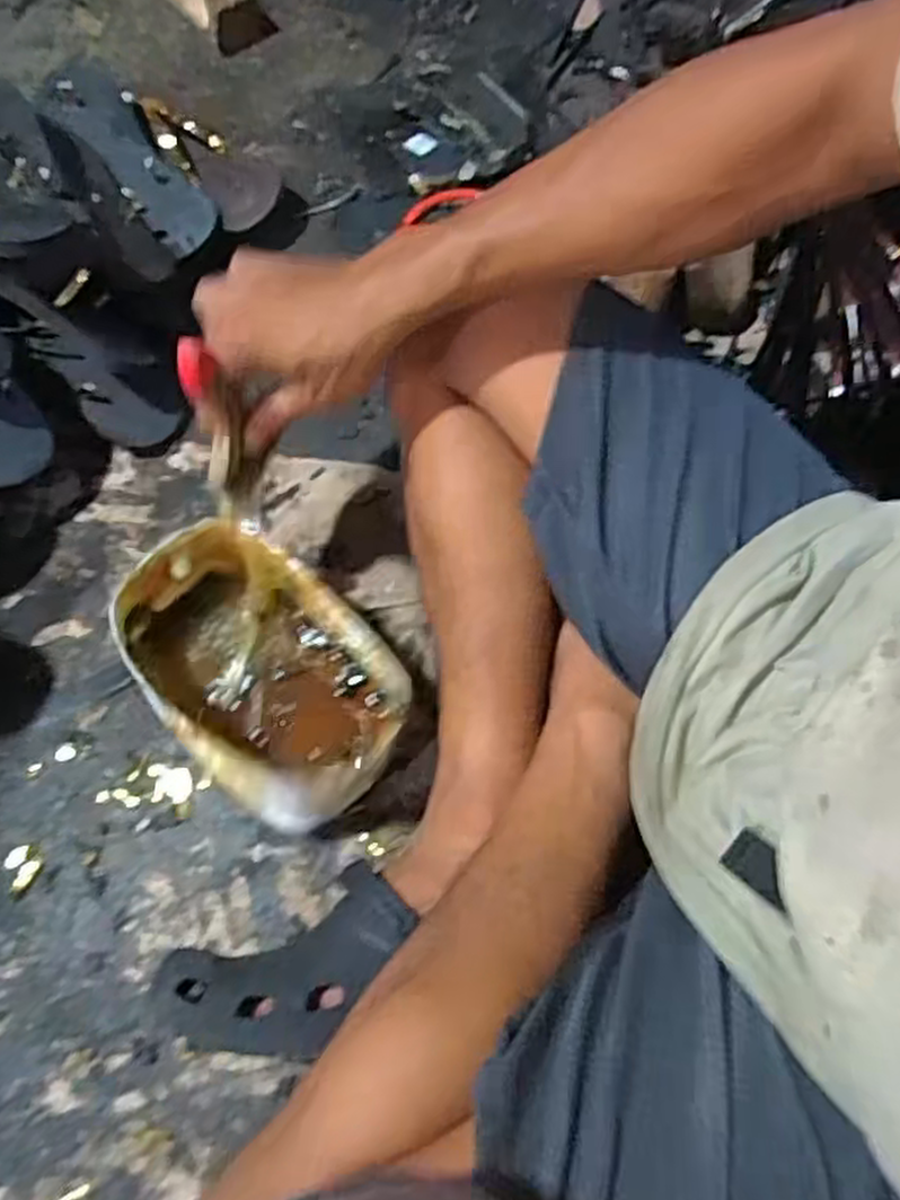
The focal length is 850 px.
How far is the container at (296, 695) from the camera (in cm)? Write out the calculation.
Endpoints: (141, 558), (371, 789)
Physical size ≈ 22.3 cm
Size in the image = √((371 − 141)² + (789 − 558)²) = 326 px
Distance = focal length × physical size ÷ size in the image = 850 × 22.3 ÷ 326 = 58.1 cm
